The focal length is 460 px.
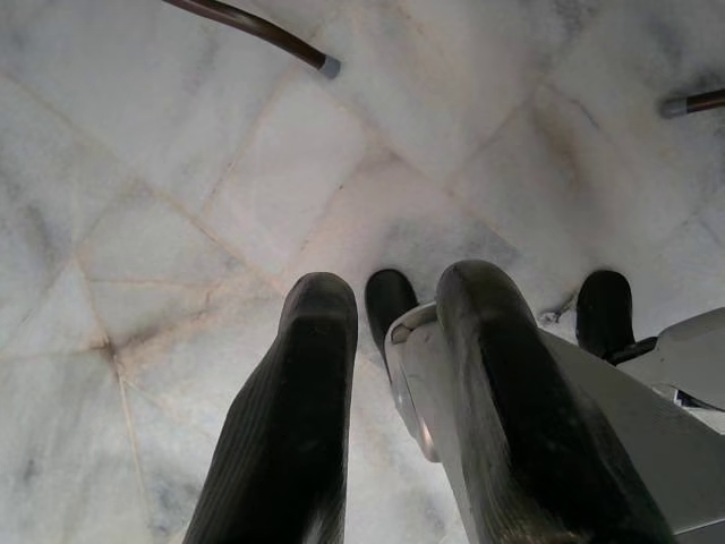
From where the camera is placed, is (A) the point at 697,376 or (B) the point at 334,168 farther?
(B) the point at 334,168

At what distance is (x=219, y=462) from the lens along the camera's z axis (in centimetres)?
7.1

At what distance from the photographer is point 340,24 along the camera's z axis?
64.1cm

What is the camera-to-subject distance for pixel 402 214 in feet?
2.103

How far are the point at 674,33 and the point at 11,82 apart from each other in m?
0.937

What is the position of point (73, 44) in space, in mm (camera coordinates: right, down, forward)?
(-418, -322, 651)

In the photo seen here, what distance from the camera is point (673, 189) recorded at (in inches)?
25.37

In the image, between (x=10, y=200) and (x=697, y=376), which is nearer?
(x=697, y=376)

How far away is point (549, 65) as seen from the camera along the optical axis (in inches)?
25.19

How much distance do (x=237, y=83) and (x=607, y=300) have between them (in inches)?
23.36

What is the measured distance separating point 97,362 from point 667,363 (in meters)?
0.710

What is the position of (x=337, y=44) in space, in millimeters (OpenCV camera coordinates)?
(-41, -316, 642)

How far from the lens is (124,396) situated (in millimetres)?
660

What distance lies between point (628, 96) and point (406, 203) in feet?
1.136

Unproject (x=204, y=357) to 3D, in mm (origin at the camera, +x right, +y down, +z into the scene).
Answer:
(-231, 124, 654)

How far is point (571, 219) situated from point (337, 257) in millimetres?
331

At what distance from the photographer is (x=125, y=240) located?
0.653 m

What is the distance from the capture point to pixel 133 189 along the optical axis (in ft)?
2.146

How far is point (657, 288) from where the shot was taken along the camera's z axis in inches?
25.11

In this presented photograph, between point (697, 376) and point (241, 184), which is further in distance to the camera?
point (241, 184)

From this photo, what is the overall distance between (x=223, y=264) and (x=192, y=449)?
0.271 meters
